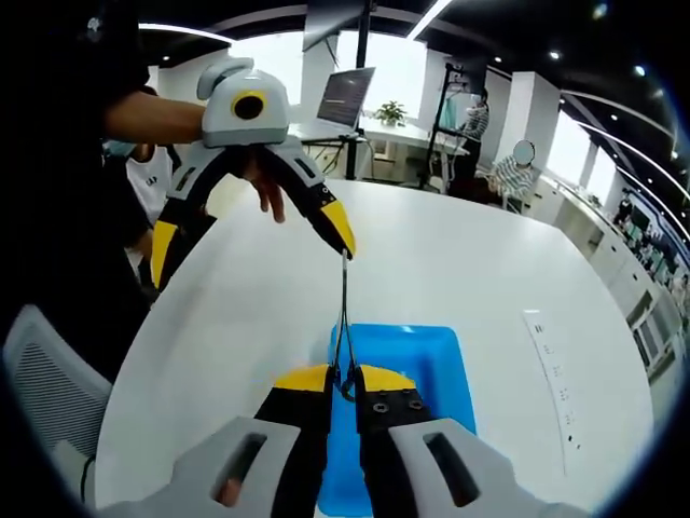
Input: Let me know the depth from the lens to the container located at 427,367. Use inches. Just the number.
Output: 8.6
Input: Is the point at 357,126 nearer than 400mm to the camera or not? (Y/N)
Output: N
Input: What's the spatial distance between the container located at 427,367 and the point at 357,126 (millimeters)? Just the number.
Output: 714
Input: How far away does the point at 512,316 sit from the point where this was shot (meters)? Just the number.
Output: 0.287
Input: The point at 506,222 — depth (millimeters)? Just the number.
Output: 561
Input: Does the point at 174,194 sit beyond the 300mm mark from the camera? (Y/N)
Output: N
